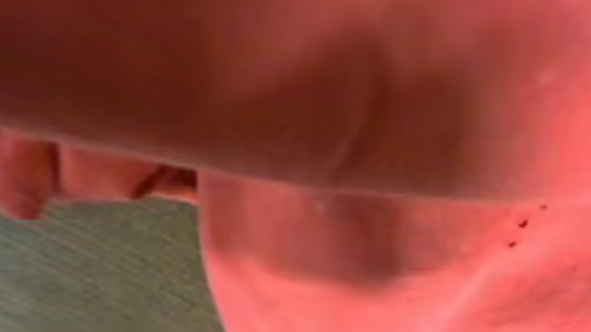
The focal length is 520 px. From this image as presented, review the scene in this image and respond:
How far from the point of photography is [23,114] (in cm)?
14.5

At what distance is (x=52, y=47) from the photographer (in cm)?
14.8

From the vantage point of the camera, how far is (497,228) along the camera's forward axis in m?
0.15

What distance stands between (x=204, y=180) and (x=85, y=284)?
0.05 m

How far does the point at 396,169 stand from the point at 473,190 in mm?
23

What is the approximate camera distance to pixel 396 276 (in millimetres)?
145

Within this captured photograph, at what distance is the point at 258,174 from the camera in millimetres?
150

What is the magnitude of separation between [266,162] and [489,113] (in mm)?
69

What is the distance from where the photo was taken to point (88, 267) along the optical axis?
15.7cm

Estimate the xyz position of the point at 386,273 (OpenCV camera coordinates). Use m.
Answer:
(0.026, 0.030, 0.145)

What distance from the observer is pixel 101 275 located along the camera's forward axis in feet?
0.52

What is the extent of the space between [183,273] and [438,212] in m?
0.08

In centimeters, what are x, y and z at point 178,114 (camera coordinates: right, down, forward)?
(-3.3, -1.4, 15.0)

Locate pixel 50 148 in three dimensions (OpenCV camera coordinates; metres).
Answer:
(-0.070, -0.005, 0.149)

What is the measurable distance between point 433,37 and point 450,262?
0.223 ft

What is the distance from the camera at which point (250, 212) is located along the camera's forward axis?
14.9cm

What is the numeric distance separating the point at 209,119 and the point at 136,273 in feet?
0.17

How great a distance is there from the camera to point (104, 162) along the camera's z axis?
0.15 metres
